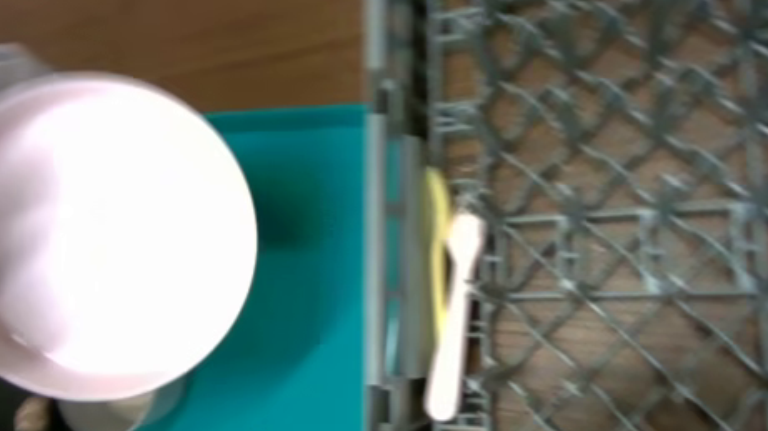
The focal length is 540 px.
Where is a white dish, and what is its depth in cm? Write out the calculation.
Pixel: (87, 223)
Endpoints: (22, 85), (157, 386)
Size in the image = √((157 − 22)² + (386 − 85)²) = 330 px
Physical size ≈ 18.8 cm
Distance = focal length × physical size / size in the image = 540 × 18.8 / 330 = 30.8 cm
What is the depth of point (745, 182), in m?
0.328
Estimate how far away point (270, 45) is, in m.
0.489
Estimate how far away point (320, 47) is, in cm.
46.9
